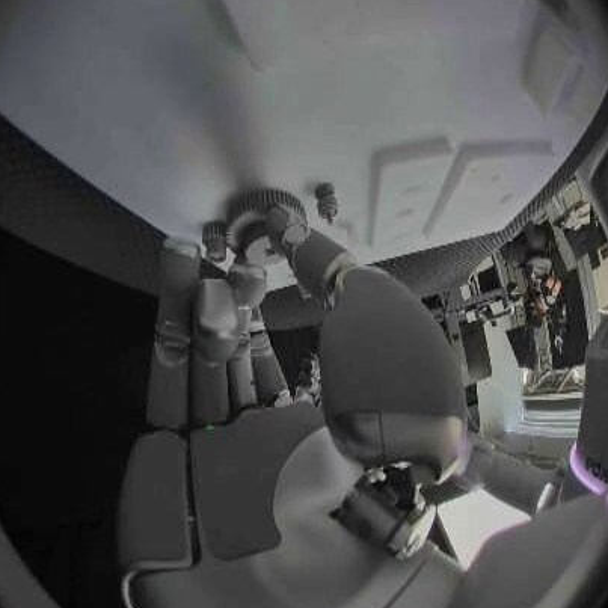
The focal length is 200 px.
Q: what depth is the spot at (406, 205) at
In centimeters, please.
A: 14.6 centimetres
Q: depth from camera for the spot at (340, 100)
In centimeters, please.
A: 7.3 centimetres
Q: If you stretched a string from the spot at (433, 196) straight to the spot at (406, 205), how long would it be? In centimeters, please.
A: 2.5 centimetres
